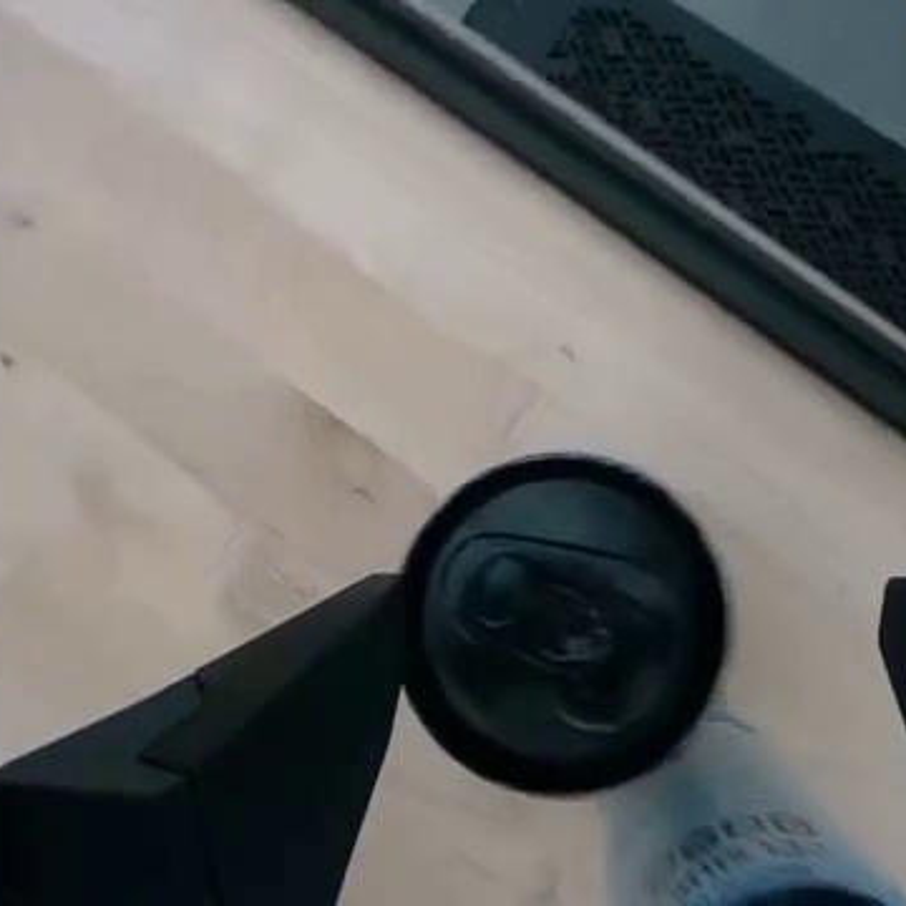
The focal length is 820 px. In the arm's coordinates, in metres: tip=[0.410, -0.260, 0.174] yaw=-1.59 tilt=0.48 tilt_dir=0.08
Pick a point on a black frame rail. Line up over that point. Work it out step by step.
Black frame rail: at (819, 353)
Spot straight below the gripper: (642, 588)
Gap right in the image ≈ 0.065 m
Gap up in the image ≈ 0.072 m
Image right, in the arm's axes = (cos(yaw), sin(yaw)) = (cos(-1.59), sin(-1.59)) = (-0.019, -1.000)
Image up, in the arm's axes = (-sin(yaw), cos(yaw)) = (1.000, -0.019)
Move = gap right × image right + gap up × image up = 0.065 × (-0.019, -1.000) + 0.072 × (1.000, -0.019) = (0.071, -0.066) m
Target = tip + move = (0.410, -0.260) + (0.071, -0.066) = (0.481, -0.326) m
Length of the move = √(0.071² + (-0.066)²) = 0.097 m
Lined up already (within 0.02 m)? 0.097 ≥ 0.02, so no
